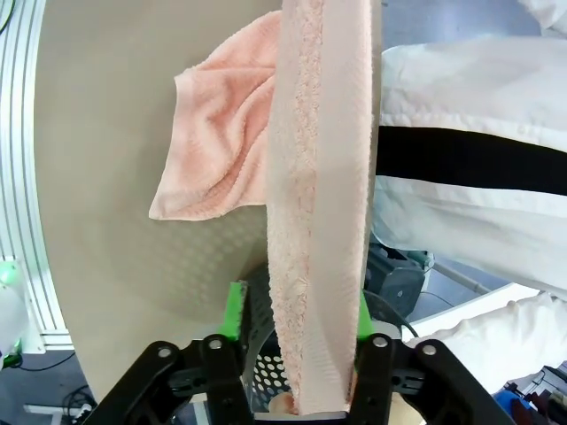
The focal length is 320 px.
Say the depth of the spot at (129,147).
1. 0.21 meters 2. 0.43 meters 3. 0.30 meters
2.
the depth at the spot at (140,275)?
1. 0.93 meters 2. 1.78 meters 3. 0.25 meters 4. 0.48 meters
4.
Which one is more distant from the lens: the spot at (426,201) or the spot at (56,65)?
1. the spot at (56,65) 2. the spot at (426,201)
2.
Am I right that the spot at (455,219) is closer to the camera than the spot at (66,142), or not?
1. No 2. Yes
1.
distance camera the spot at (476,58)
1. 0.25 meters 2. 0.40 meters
2.
